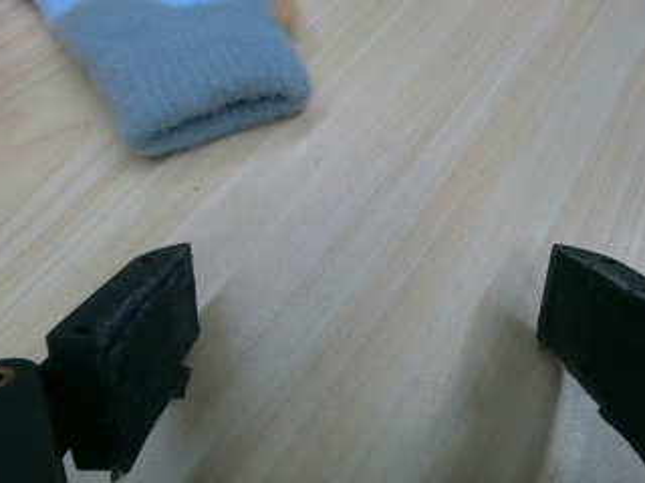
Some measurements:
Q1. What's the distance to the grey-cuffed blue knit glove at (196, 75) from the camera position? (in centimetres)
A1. 12

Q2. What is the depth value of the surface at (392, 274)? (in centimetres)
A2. 11

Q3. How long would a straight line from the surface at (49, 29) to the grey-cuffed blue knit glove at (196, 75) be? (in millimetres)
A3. 77

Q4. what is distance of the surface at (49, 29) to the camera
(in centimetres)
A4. 16

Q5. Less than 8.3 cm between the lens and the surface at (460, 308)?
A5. no

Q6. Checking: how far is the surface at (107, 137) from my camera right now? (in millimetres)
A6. 132

